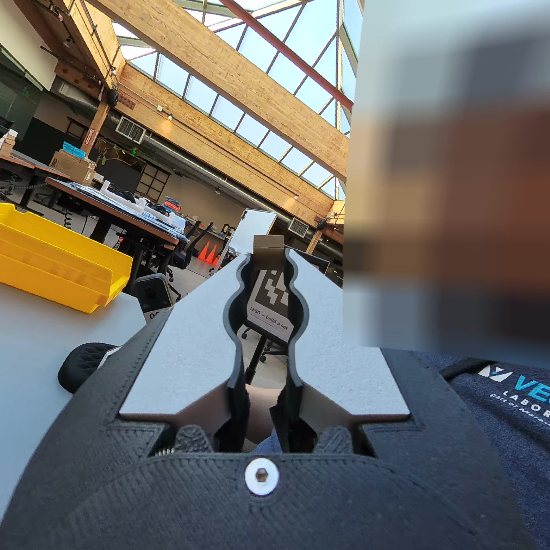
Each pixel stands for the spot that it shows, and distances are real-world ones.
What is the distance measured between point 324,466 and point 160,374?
0.147 ft

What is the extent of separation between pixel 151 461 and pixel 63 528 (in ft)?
0.046

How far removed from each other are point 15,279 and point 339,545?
0.670 metres

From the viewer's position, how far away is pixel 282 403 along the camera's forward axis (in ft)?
0.981

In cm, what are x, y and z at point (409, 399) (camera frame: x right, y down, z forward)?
(3.1, 2.9, 6.7)

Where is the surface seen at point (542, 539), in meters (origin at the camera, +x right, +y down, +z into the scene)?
(0.143, 0.141, 0.152)

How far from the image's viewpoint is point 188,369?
7.4 centimetres

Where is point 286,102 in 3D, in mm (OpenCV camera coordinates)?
(167, -2679, 4442)

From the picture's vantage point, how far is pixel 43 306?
1.643ft

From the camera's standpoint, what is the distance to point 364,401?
0.217 ft

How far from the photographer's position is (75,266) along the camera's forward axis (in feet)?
1.724

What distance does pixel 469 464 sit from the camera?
55mm

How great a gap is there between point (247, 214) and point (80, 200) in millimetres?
2378

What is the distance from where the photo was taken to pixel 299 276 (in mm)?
112

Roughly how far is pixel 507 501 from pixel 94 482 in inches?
2.94

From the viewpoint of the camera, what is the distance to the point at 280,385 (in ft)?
8.667

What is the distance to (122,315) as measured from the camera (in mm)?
625

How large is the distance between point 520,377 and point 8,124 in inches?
122.21
